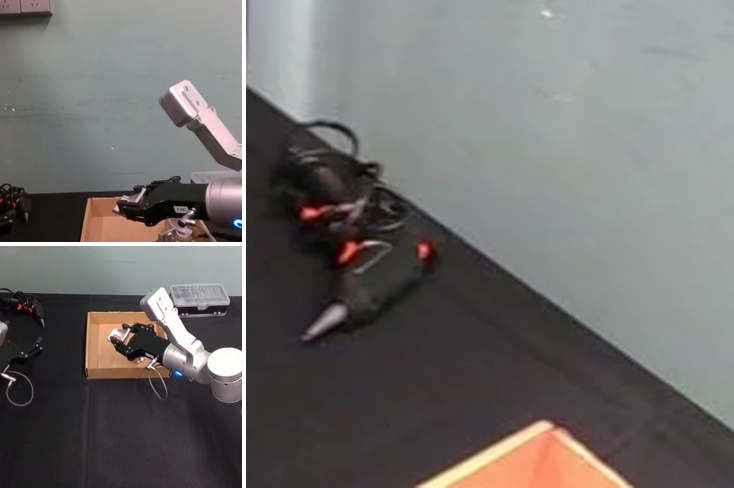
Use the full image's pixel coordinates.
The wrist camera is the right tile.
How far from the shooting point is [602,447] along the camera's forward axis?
0.400 metres

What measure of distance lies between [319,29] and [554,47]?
1.160 feet

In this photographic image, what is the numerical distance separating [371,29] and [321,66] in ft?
0.349

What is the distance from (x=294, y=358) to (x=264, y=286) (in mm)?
61

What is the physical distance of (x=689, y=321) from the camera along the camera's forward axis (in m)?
0.772

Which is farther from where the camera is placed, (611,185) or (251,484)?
(611,185)

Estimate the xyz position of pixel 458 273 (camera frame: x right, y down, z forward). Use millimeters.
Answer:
(-19, 18, 501)

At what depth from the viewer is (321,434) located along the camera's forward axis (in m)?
0.357

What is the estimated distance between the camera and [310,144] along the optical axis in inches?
19.31

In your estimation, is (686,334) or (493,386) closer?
(493,386)

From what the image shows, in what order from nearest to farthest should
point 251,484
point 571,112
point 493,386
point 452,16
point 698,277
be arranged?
point 251,484
point 493,386
point 698,277
point 571,112
point 452,16

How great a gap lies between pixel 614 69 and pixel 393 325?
1.368 feet

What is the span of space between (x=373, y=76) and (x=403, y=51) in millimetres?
60

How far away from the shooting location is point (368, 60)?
995mm

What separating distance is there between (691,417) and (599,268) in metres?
0.393

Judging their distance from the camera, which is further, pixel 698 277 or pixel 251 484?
pixel 698 277

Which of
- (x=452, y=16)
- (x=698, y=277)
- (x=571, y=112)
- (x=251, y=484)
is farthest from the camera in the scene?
(x=452, y=16)

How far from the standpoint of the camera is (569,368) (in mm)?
447

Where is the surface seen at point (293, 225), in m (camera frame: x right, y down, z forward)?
(-0.116, -0.011, 0.501)

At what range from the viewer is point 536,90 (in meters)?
0.838

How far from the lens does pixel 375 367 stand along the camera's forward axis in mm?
407

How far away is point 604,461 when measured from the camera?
39.3 centimetres

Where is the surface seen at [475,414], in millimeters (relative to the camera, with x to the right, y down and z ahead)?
(-7, 80, 397)
